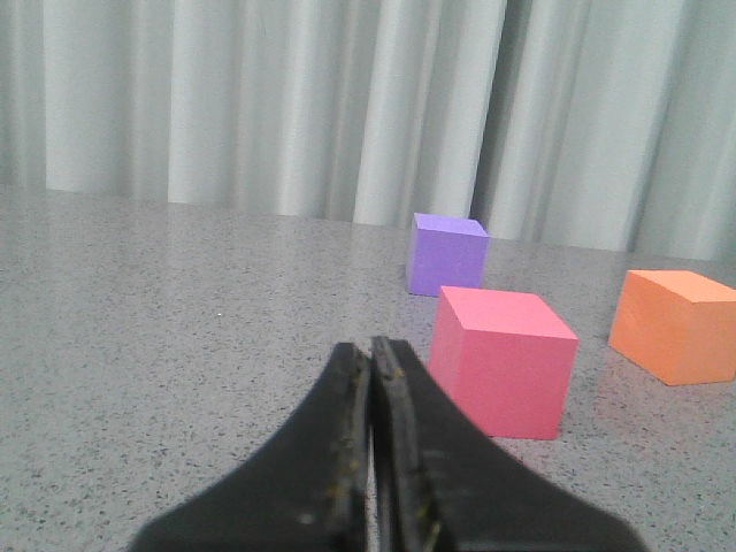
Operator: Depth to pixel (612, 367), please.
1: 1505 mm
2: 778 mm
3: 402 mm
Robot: 3
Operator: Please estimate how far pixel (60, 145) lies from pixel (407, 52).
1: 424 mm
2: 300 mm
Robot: 1
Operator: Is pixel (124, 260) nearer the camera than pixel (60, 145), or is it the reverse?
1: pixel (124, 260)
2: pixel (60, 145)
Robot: 1
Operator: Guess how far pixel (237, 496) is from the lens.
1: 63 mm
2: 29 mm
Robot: 1
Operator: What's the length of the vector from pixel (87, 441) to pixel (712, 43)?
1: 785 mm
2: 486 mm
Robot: 1
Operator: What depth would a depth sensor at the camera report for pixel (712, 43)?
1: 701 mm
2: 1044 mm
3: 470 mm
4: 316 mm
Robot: 1
